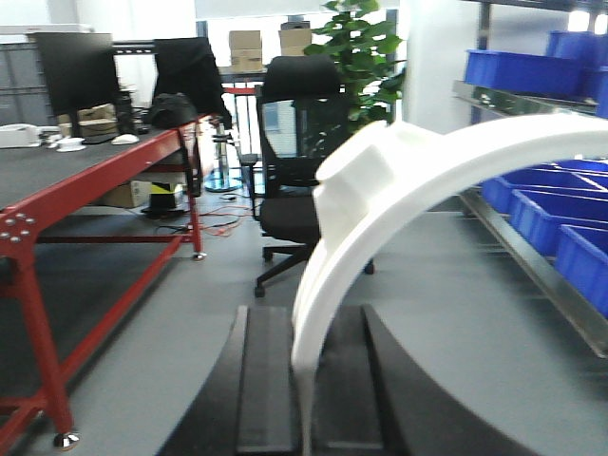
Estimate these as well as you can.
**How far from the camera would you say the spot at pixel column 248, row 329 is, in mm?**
96 millimeters

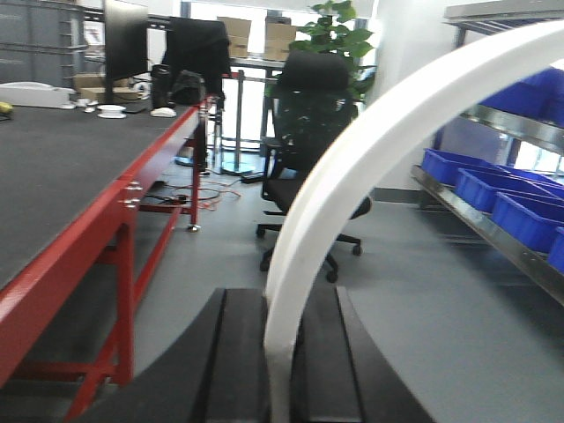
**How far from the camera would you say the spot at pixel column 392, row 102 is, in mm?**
87 millimeters

